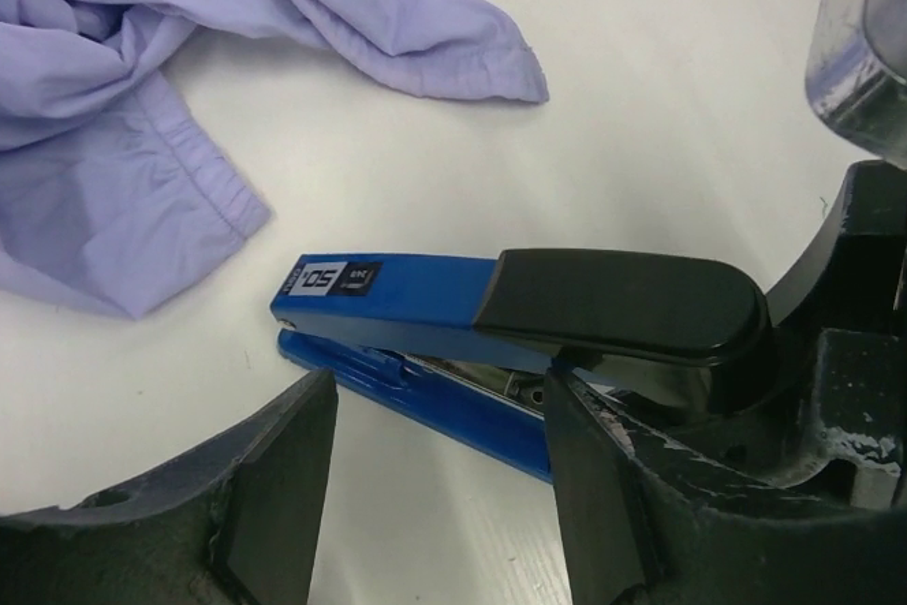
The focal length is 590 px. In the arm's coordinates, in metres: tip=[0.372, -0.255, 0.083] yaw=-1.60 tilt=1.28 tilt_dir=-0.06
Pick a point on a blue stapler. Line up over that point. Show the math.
Blue stapler: pixel (406, 290)
Where the gripper would land: (427, 428)
Error right in the image ≈ -0.009 m
Error up in the image ≈ 0.026 m
Image right, in the arm's axes = (cos(yaw), sin(yaw)) = (cos(-1.60), sin(-1.60)) = (-0.029, -1.000)
Image up, in the arm's axes = (-sin(yaw), cos(yaw)) = (1.000, -0.029)
Move = error right · image right + error up · image up = -0.009 · (-0.029, -1.000) + 0.026 · (1.000, -0.029) = (0.026, 0.008) m
Target = tip + move = (0.372, -0.255) + (0.026, 0.008) = (0.398, -0.247) m
Distance to move = √(0.026² + 0.008²) = 0.027 m
Lined up before moving (within 0.02 m)? 0.027 ≥ 0.02, so no
